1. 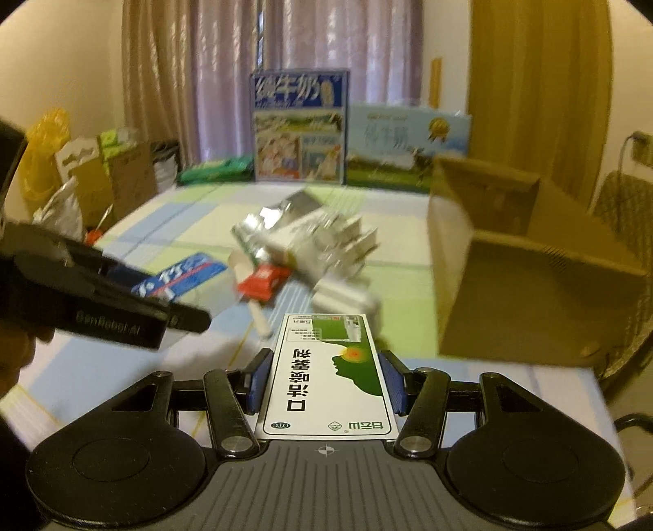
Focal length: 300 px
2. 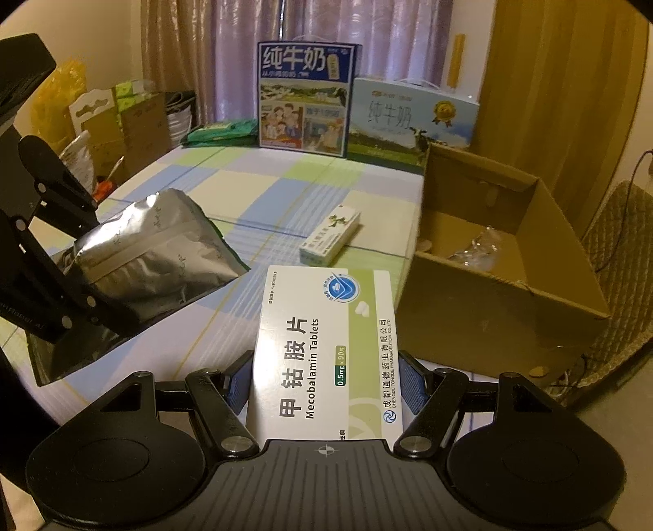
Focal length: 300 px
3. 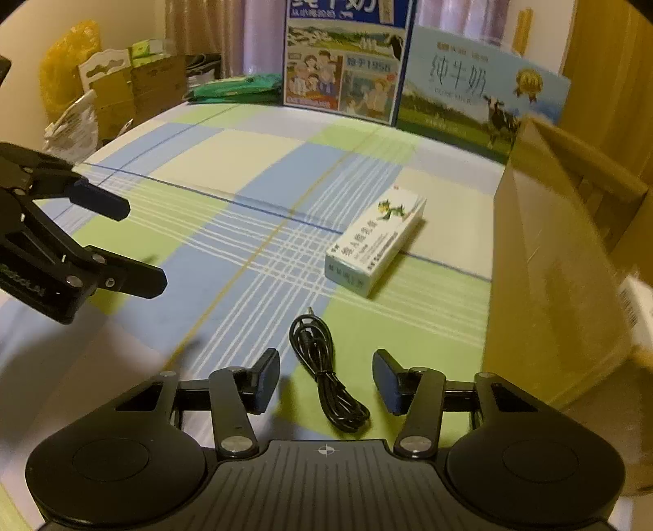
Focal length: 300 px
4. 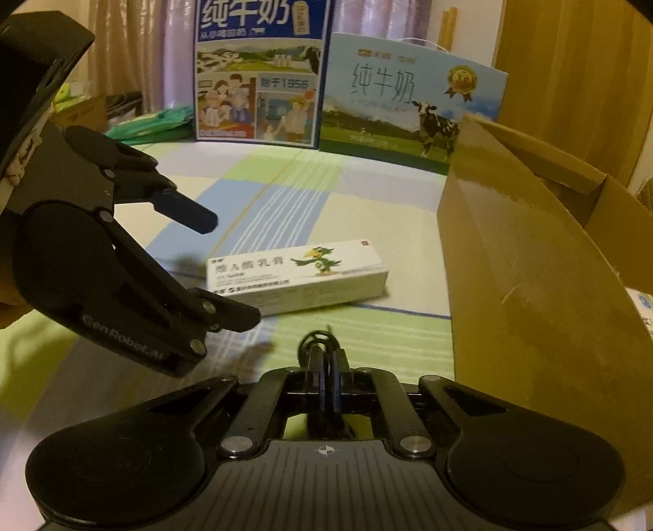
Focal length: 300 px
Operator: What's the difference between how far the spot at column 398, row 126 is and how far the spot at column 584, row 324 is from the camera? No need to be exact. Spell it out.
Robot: three hundred forty-two millimetres
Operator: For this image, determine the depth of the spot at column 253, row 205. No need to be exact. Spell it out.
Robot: three hundred sixteen millimetres
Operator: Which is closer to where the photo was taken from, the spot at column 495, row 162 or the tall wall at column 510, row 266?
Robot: the tall wall at column 510, row 266
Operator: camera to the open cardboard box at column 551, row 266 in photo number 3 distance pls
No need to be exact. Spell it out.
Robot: one hundred twenty-six millimetres
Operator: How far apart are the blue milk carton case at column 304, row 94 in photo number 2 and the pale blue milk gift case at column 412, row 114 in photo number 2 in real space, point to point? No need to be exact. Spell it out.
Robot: two hundred forty-one millimetres
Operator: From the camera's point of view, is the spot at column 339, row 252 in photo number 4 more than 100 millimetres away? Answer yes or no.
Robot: yes
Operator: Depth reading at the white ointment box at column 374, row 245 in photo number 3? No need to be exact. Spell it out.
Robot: two hundred thirty-one millimetres
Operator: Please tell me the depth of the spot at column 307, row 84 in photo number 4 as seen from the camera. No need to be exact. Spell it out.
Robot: three hundred ninety-one millimetres
